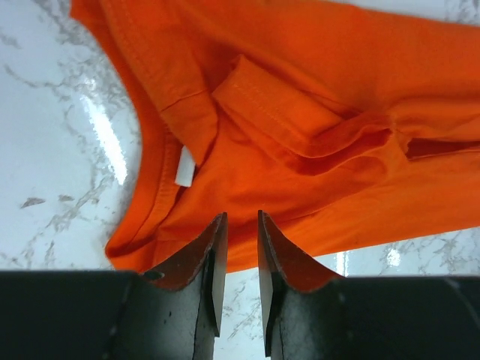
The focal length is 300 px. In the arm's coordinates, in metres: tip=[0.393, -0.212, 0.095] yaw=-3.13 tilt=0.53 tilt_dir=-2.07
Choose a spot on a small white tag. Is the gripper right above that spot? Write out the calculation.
Small white tag: at (185, 170)
Where the gripper would land: (217, 173)
Gap right in the picture ≈ -0.022 m
Gap up in the picture ≈ 0.005 m
Picture right, in the arm's axes = (cos(yaw), sin(yaw)) = (cos(-3.13), sin(-3.13)) = (-1.000, -0.012)
Picture up, in the arm's axes = (-sin(yaw), cos(yaw)) = (0.012, -1.000)
Move = gap right × picture right + gap up × picture up = -0.022 × (-1.000, -0.012) + 0.005 × (0.012, -1.000) = (0.022, -0.005) m
Target = tip + move = (0.393, -0.212) + (0.022, -0.005) = (0.415, -0.217) m
Distance to move = √(0.022² + (-0.005)²) = 0.023 m
Lined up (within 0.02 m)? 0.023 ≥ 0.02, so no
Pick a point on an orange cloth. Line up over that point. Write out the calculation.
Orange cloth: at (327, 116)
Where the gripper would land: (217, 173)
Gap right in the picture ≈ 0.082 m
Gap up in the picture ≈ 0.033 m
Picture right, in the arm's axes = (cos(yaw), sin(yaw)) = (cos(-3.13), sin(-3.13)) = (-1.000, -0.012)
Picture up, in the arm's axes = (-sin(yaw), cos(yaw)) = (0.012, -1.000)
Move = gap right × picture right + gap up × picture up = 0.082 × (-1.000, -0.012) + 0.033 × (0.012, -1.000) = (-0.082, -0.034) m
Target = tip + move = (0.393, -0.212) + (-0.082, -0.034) = (0.311, -0.246) m
Distance to move = √((-0.082)² + (-0.034)²) = 0.089 m
Lined up before moving (within 0.02 m)? 0.089 ≥ 0.02, so no
